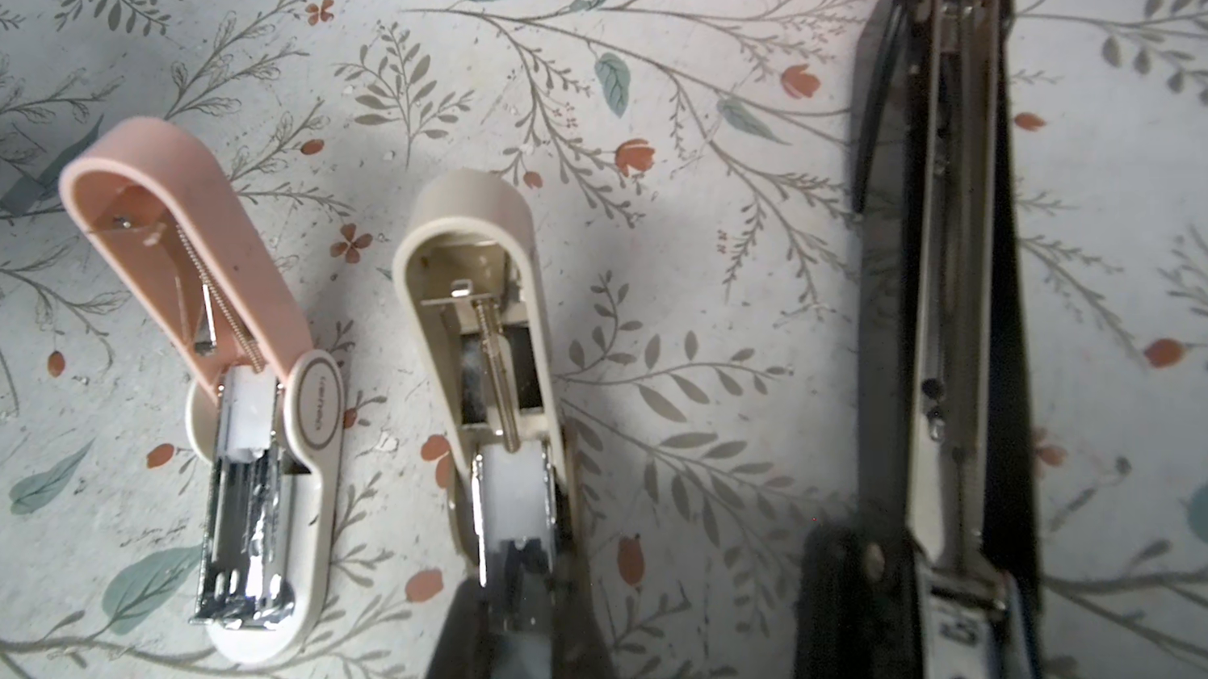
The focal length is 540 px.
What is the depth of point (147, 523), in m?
0.14
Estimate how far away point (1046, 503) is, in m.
0.12
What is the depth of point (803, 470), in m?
0.13
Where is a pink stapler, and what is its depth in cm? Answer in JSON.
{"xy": [151, 201], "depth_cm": 10.2}
